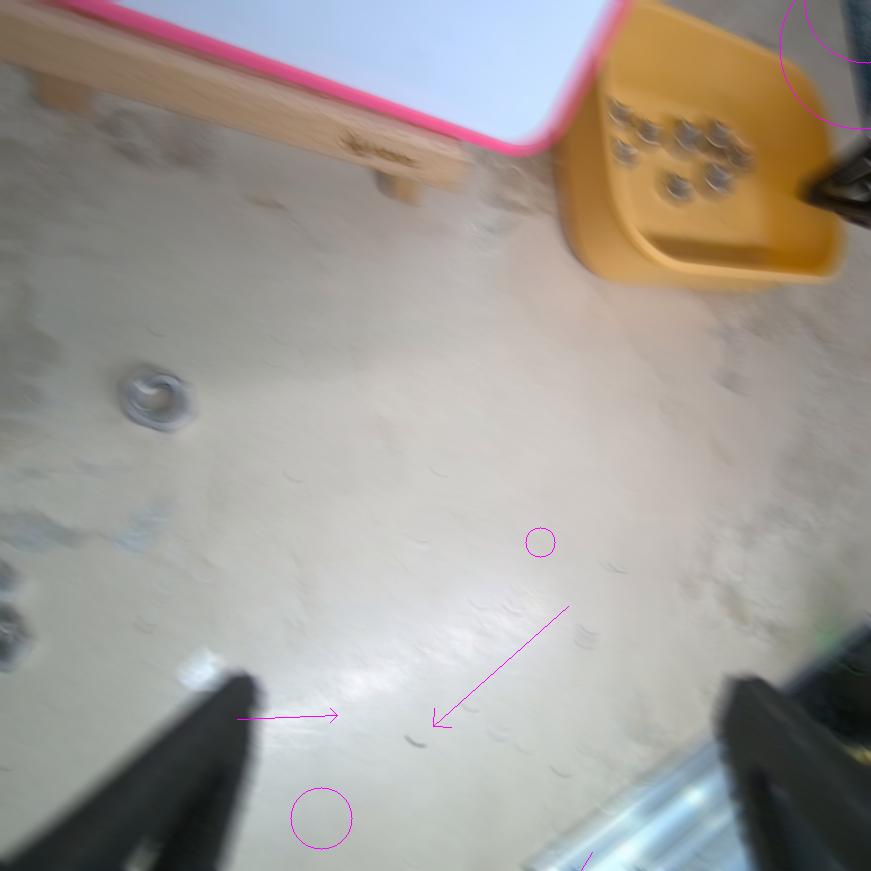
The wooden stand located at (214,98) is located 231 mm from the end effector's fingertips.
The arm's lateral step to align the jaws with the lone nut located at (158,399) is 157 mm to the left.
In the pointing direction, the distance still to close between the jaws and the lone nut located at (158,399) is 144 mm.
